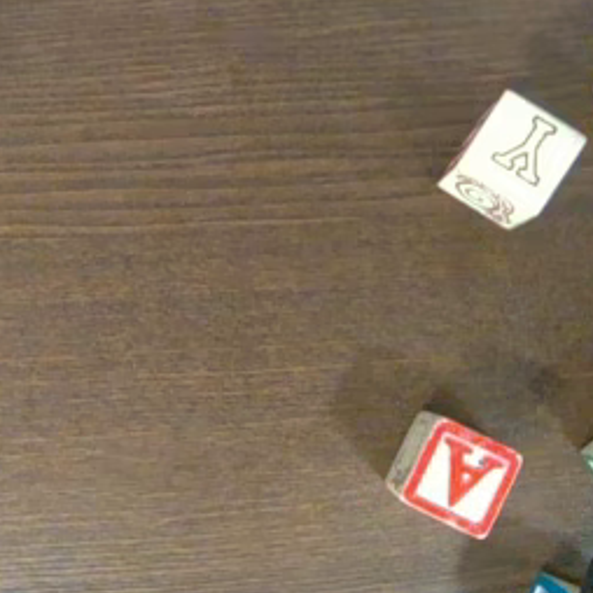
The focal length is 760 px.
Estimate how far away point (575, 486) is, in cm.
26.7
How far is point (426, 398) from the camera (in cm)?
27.1
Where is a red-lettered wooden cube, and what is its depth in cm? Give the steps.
Location: (454, 470)
Opposite edges: (431, 517), (474, 431)
Apparent size = sqrt((474 - 431)^2 + (517 - 431)^2) = 96 px
True size: about 3.0 cm
Distance = focal length * true size / apparent size = 760 * 3.0 / 96 = 23.8 cm
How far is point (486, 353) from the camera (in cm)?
27.1
